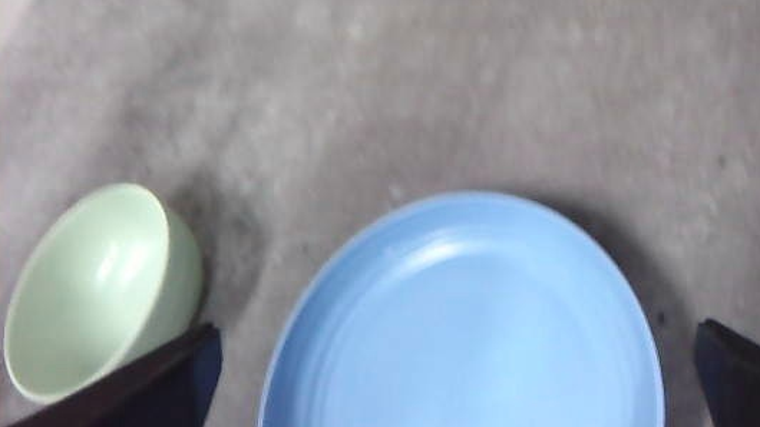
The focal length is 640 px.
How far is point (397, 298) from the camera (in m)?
0.348
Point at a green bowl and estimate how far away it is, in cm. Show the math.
Location: (102, 290)
Endpoints: (4, 335), (192, 233)
Apparent size = sqrt((192 - 4)^2 + (335 - 233)^2) = 214 px
Actual size: about 14.7 cm
Distance from the camera = focal length * actual size / apparent size = 640 * 14.7 / 214 = 44.0 cm
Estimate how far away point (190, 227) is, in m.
0.461
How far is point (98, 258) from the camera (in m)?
0.467
